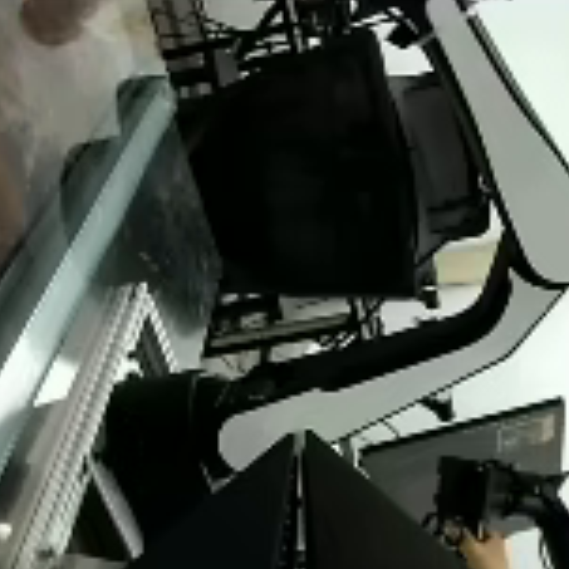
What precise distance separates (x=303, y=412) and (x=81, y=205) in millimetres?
272

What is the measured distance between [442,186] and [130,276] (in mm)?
900

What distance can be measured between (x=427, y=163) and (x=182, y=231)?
685 millimetres

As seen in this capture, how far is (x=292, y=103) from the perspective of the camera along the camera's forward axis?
1.655 metres

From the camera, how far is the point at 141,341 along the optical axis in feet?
2.838

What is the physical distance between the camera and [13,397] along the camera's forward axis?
0.600m

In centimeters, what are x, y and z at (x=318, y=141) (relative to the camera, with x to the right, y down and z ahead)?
(6.2, -25.9, 165.2)

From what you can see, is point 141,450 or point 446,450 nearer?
point 141,450

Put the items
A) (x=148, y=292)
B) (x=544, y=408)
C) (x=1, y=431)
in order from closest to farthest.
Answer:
(x=1, y=431) → (x=148, y=292) → (x=544, y=408)

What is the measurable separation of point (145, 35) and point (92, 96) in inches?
8.69

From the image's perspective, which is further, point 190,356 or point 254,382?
point 190,356

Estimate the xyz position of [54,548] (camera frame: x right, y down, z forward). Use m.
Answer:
(-0.147, 0.169, 0.574)

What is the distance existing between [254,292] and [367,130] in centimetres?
38.1

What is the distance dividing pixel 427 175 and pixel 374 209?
0.113 meters

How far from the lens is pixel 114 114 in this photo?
2.981 ft

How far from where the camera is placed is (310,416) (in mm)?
683

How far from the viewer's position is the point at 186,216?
1.121m

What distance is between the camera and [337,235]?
1.678 meters

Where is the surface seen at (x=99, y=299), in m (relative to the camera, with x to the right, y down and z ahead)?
(-0.161, 0.013, 0.793)

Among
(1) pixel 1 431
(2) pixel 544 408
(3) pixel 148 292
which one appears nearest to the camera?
(1) pixel 1 431

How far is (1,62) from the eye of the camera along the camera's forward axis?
0.670 metres

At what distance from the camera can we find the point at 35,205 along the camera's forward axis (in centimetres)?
70.2
